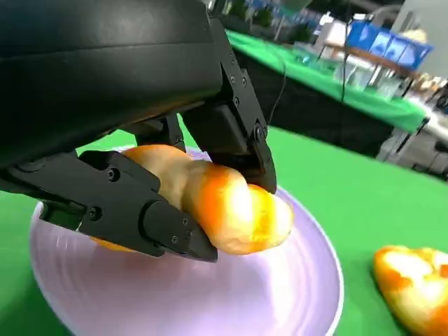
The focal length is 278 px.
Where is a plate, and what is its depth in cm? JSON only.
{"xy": [280, 294], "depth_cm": 18.1}
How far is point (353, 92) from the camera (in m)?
0.778
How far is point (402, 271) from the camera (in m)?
0.200
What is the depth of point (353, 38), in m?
0.846
